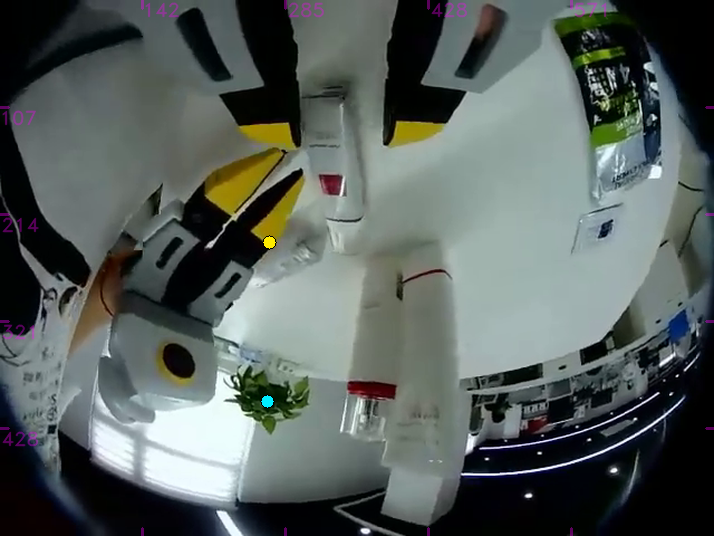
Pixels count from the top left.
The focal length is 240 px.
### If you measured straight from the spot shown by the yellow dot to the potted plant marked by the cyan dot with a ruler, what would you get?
1012 mm.

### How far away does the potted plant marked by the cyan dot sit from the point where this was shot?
850 mm.

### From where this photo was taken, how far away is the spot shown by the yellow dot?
145 mm.

